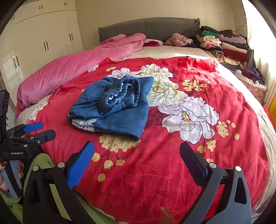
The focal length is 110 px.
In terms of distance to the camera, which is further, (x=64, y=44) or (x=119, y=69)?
(x=64, y=44)

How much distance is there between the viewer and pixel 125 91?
244 mm

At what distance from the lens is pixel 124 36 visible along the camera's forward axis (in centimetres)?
124.1

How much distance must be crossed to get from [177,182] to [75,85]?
550mm

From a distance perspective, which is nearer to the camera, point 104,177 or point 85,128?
point 104,177

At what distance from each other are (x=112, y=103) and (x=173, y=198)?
203 mm

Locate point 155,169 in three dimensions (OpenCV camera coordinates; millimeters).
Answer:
(28, 86, 145)

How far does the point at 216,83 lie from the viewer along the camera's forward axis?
0.969 feet

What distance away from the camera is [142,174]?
0.468 ft

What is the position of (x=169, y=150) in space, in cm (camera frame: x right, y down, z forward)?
(5.5, 6.2, 16.2)

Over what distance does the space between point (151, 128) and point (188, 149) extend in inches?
4.75

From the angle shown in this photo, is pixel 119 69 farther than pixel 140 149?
Yes

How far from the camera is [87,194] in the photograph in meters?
0.137

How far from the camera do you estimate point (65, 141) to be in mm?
212

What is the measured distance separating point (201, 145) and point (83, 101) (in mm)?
262

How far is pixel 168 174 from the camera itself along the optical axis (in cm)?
13.6

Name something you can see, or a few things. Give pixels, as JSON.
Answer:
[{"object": "white wardrobe", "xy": [43, 39]}]

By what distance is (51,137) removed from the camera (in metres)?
0.134
